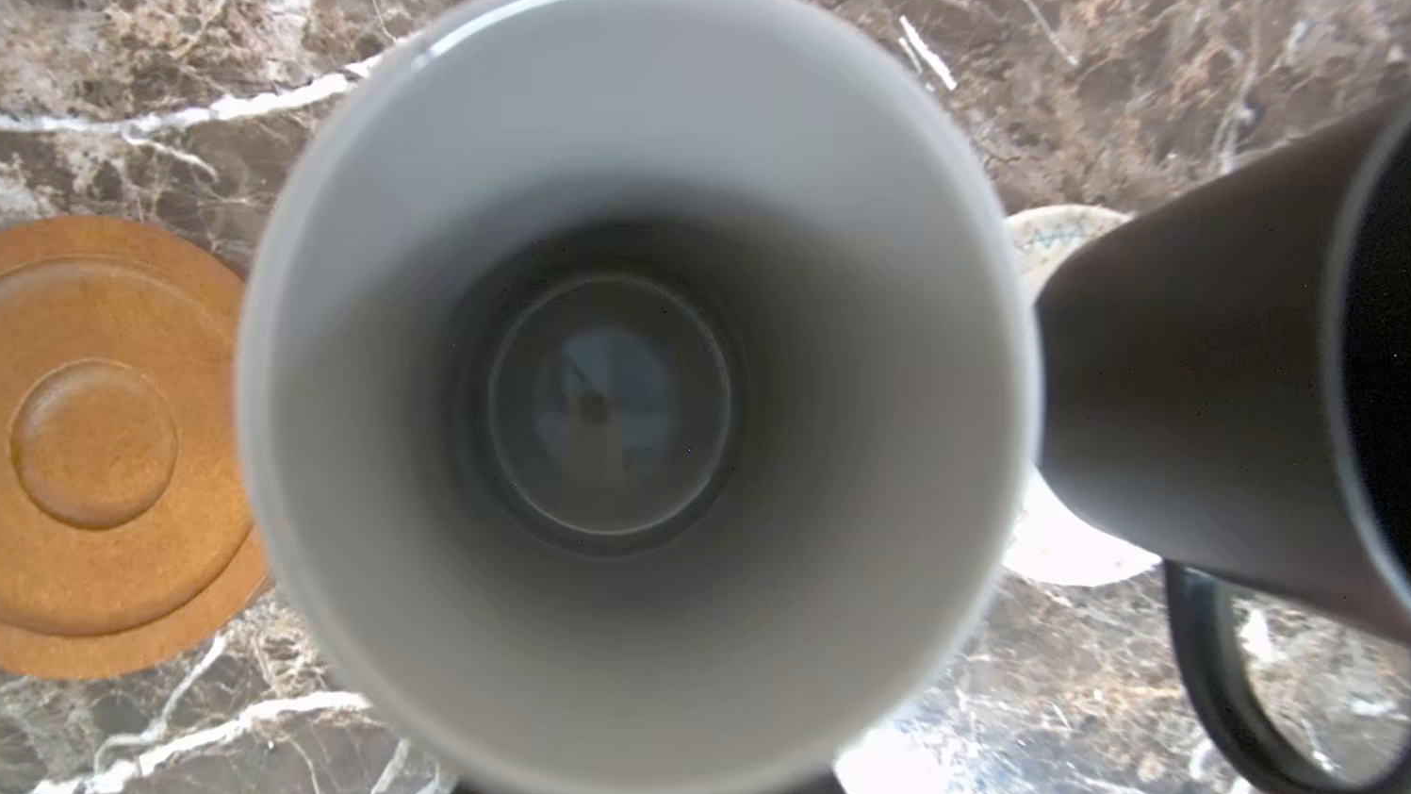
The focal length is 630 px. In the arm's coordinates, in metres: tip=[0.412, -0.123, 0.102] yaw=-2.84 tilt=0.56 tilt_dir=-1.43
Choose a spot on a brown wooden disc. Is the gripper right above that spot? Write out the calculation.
Brown wooden disc: pixel (45, 489)
Spot straight below the gripper: (613, 603)
Error right in the picture ≈ -0.146 m
Error up in the picture ≈ 0.033 m
Picture right, in the arm's axes = (cos(yaw), sin(yaw)) = (cos(-2.84), sin(-2.84)) = (-0.955, -0.297)
Picture up, in the arm's axes = (-sin(yaw), cos(yaw)) = (0.297, -0.955)
Move = error right × picture right + error up × picture up = -0.146 × (-0.955, -0.297) + 0.033 × (0.297, -0.955) = (0.149, 0.012) m
New position = tip + move = (0.412, -0.123) + (0.149, 0.012) = (0.561, -0.111) m
Distance to move = √(0.149² + 0.012²) = 0.149 m
Lined up (within 0.02 m)? 0.149 ≥ 0.02, so no
